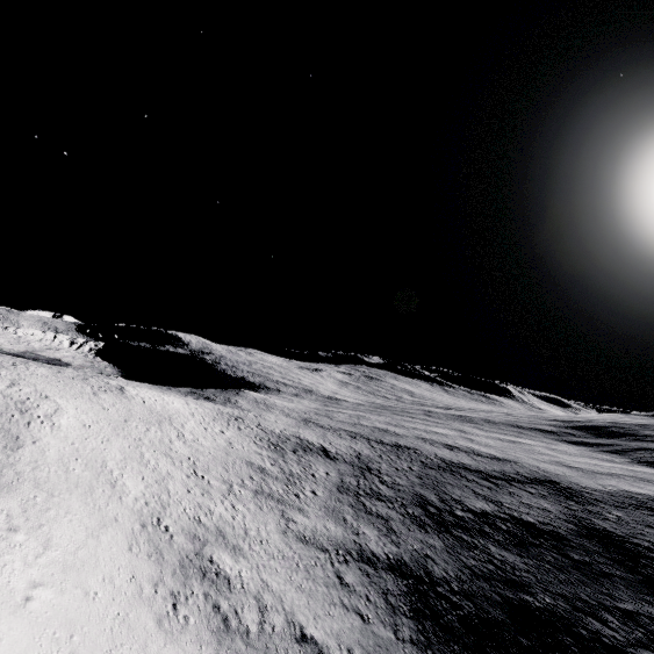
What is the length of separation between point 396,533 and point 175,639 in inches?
1115

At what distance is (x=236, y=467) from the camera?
49.8m

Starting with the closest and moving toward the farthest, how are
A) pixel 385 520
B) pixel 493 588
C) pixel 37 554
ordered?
pixel 37 554
pixel 493 588
pixel 385 520

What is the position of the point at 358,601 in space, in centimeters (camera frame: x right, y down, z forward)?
(276, 2434, 3234)

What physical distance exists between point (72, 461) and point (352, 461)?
4362cm

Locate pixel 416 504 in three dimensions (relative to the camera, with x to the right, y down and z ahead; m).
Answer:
(12.77, 25.69, 52.49)

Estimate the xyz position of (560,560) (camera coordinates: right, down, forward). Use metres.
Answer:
(27.05, 27.32, 42.30)

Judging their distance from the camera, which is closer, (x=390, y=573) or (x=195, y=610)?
(x=195, y=610)

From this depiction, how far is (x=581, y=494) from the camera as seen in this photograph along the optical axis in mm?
63280

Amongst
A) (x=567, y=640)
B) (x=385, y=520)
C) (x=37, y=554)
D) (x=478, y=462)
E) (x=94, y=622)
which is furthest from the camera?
(x=478, y=462)

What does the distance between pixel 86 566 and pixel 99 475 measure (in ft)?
35.9

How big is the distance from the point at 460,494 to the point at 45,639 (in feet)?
179

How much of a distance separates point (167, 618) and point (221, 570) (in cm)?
645

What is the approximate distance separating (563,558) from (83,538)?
49.5 m

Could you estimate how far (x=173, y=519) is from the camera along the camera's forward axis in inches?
1326

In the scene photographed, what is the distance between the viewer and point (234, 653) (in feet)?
77.5

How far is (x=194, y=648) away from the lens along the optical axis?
22.8 metres

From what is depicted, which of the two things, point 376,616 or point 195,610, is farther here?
point 376,616

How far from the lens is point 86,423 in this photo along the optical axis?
135 ft

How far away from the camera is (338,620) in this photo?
2956 centimetres

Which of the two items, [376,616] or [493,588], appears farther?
[493,588]

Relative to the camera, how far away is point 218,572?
29.9 meters

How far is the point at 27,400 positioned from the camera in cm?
3915
